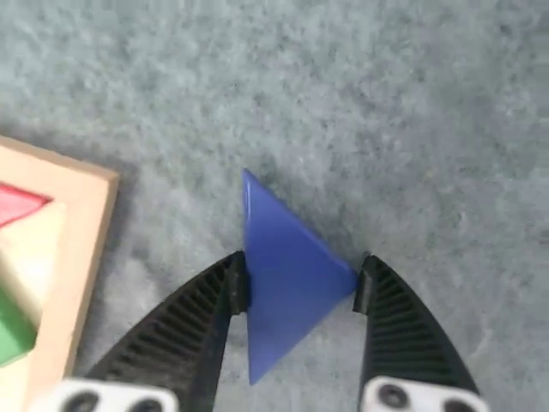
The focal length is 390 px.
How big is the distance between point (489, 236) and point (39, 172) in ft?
0.448

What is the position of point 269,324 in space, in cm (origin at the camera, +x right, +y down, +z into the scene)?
(0.0, 3.9, 12.4)

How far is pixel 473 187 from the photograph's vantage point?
123 millimetres

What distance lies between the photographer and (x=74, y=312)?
0.116m

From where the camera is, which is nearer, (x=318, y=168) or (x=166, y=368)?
(x=166, y=368)

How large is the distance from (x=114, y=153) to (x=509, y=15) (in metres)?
0.120

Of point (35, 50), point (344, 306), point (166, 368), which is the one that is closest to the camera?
point (166, 368)

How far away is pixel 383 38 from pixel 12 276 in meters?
0.129

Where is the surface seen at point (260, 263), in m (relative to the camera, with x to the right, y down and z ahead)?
(-0.003, 0.019, 0.118)

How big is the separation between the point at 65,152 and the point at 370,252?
9.7 centimetres

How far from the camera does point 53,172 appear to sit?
106 mm

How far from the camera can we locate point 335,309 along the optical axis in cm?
13.0

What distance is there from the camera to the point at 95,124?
10.9cm

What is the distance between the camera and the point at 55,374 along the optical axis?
0.120 m

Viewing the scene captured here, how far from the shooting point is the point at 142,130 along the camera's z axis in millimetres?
110

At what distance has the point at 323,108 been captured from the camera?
11.2 centimetres

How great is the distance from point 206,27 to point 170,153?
0.036 m

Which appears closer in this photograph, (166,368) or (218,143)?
(166,368)

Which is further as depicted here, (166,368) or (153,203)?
(153,203)

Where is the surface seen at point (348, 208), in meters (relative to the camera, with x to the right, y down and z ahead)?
(0.024, 0.002, 0.122)

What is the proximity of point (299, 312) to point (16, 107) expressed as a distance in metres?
0.101

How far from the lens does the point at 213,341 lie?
3.65 inches

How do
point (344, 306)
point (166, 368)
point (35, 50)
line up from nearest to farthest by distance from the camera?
point (166, 368)
point (35, 50)
point (344, 306)
